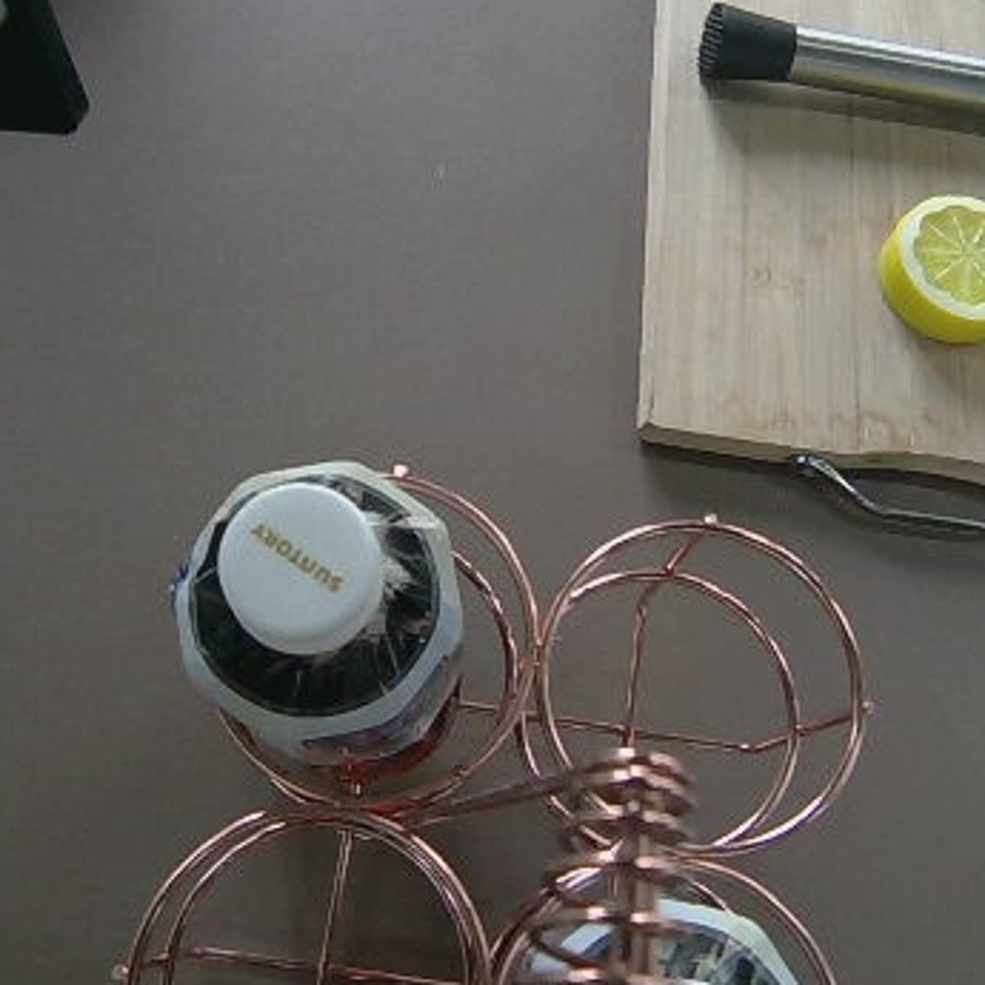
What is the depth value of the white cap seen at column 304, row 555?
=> Roughly 11.6 inches from the viewpoint.
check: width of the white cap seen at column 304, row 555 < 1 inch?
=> no
